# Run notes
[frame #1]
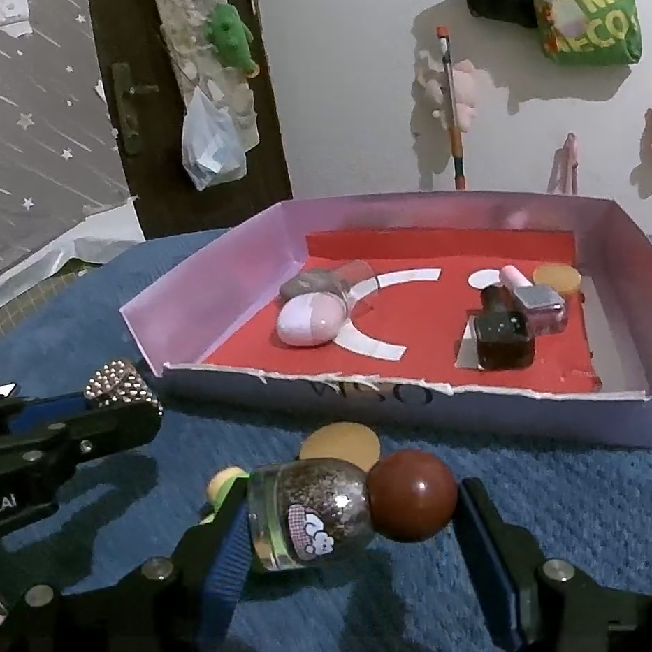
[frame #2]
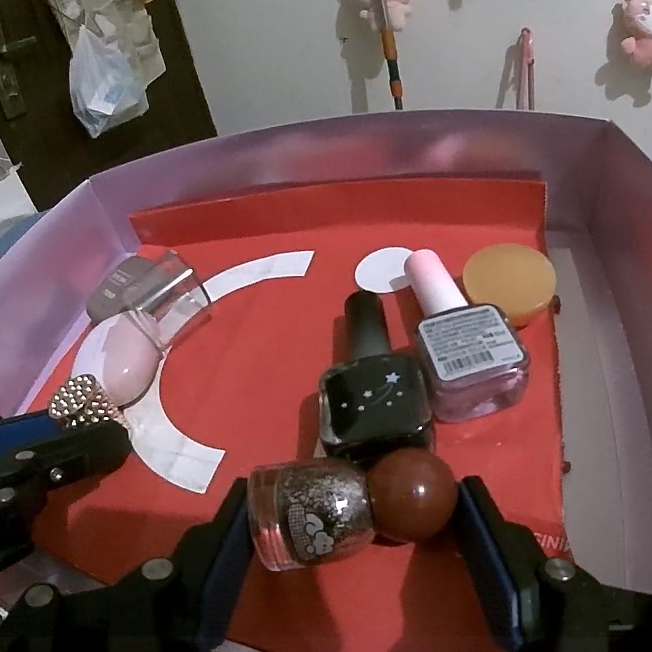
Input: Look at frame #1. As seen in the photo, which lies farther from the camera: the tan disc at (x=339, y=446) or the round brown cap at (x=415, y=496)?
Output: The tan disc.
